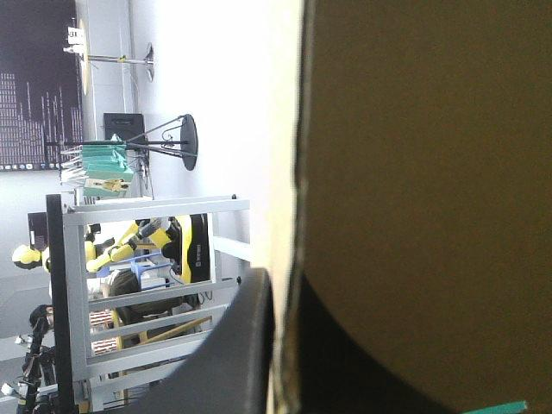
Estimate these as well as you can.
* **the point at (344, 343) camera depth (cm):** 8
* **estimated depth of the point at (46, 118) (cm):** 351
* **nearest pick (the point at (83, 265), the point at (317, 372)):** point at (317, 372)
* **depth at the point at (78, 283) (cm):** 121
* **true distance the point at (83, 265) to the point at (344, 343) (cm):** 129
* **Distance (the point at (223, 323), the point at (78, 283)) (cm):** 127
